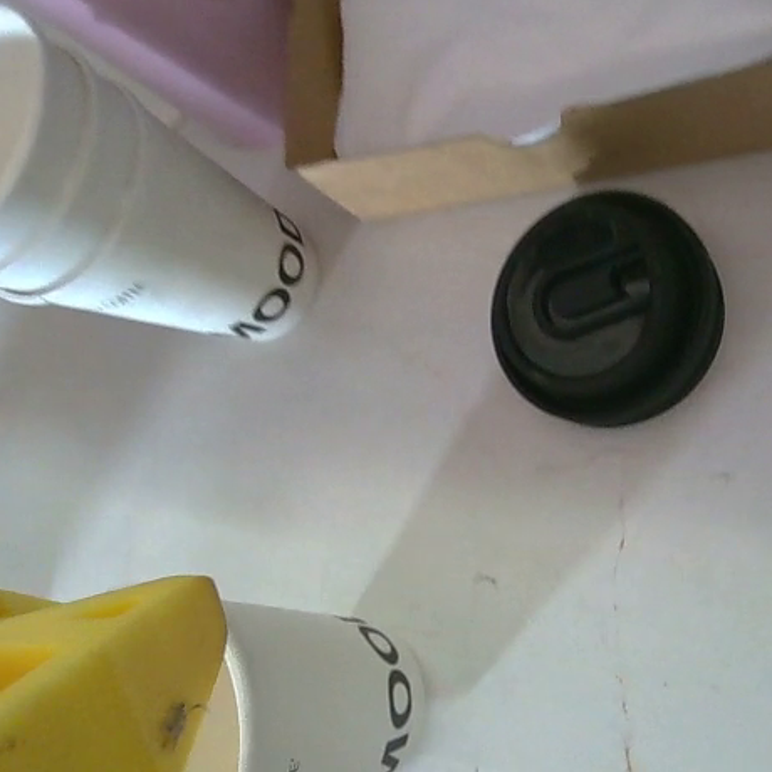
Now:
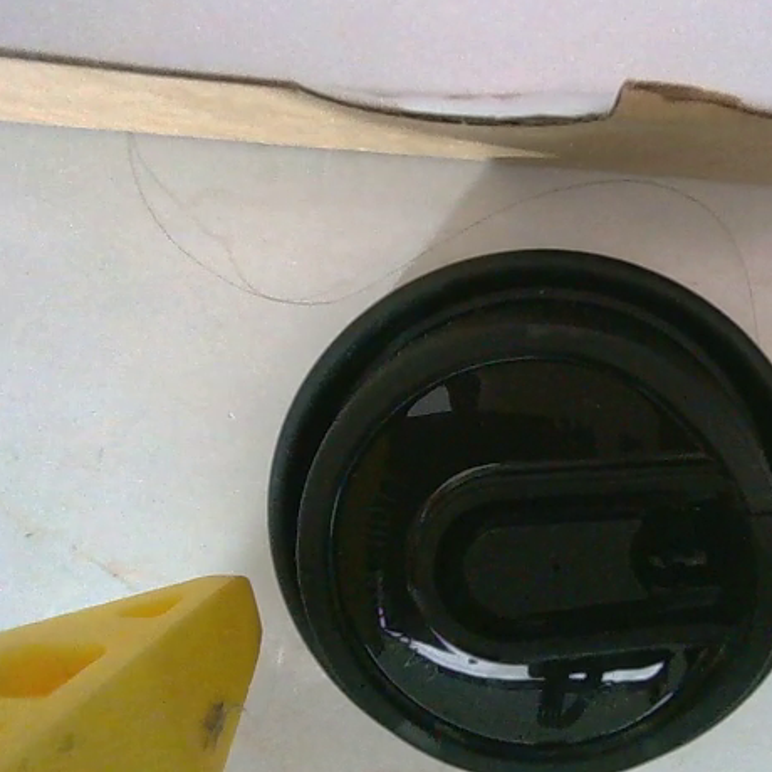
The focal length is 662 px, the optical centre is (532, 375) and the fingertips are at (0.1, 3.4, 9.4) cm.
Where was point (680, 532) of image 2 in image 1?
[627, 268]
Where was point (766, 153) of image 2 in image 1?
[651, 131]
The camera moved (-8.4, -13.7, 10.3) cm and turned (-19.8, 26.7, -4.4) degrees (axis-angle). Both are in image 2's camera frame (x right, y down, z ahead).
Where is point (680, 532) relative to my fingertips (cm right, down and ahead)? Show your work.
In image 1: (627, 268)
Lens distortion: small
With the camera's turn undone = (627, 268) rotated by (19.8, -26.7, 4.4) degrees = (318, -11)
Parallax in y = -11 - 532 = -543 px
Pixels from centre = -11 - 375 = -386 px
Depth = (focal length · move down - pixels from centre · move ahead) / parallax = (662 · (-13.7) - (-386) · 10.3) / (-543) = (-9069.4 - (-3975.8)) / (-543) = -5093.6 / (-543) = 9.4 cm
Right of the camera = (x - centre x) · depth / focal length = (680 - 532) · 9.4 / 662 = 2.1 cm
Down from the camera = (y - centre y) · depth / focal length = (532 - 375) · 9.4 / 662 = 2.2 cm
From the fingertips = (right, down, depth) - fingertips = (2.1, 2.2, 9.4) - (0.1, 3.4, 9.4) = (2.0, -1.2, 0.0) cm
Would the fingertips close on that exact spot? maybe
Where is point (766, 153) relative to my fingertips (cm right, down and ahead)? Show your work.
In image 1: (651, 131)
Lens distortion: small
With the camera's turn undone = (651, 131) rotated by (19.8, -26.7, 4.4) degrees = (358, -194)
Parallax in x = 358 - 766 = -408 px
Pixels from centre = 358 - 532 = -174 px
Depth = (focal length · move right - pixels from centre · move ahead) / parallax = (662 · (-8.4) - (-174) · 10.3) / (-408) = (-5560.8 - (-1792.2)) / (-408) = -3768.6 / (-408) = 9.2 cm
Right of the camera = (x - centre x) · depth / focal length = (766 - 532) · 9.2 / 662 = 3.3 cm
Down from the camera = (y - centre y) · depth / focal length = (153 - 375) · 9.2 / 662 = -3.1 cm
From the fingertips = (right, down, depth) - fingertips = (3.3, -3.1, 9.2) - (0.1, 3.4, 9.4) = (3.2, -6.5, -0.2) cm
Would the fingertips close on that exact spot? no
